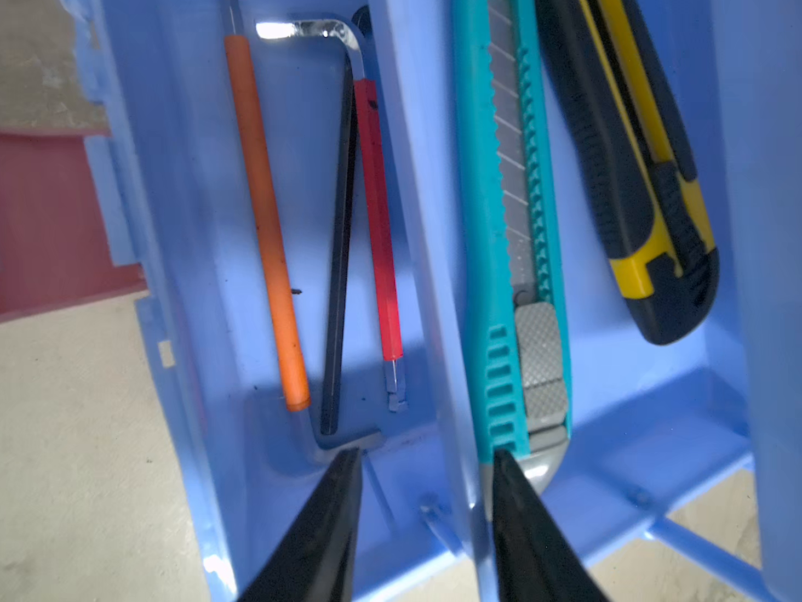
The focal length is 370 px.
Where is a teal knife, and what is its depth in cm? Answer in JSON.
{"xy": [493, 230], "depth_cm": 10.8}
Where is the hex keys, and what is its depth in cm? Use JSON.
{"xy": [340, 259], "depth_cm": 16.8}
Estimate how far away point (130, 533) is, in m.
0.159
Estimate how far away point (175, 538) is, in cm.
16.4
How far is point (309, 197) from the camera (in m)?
0.167
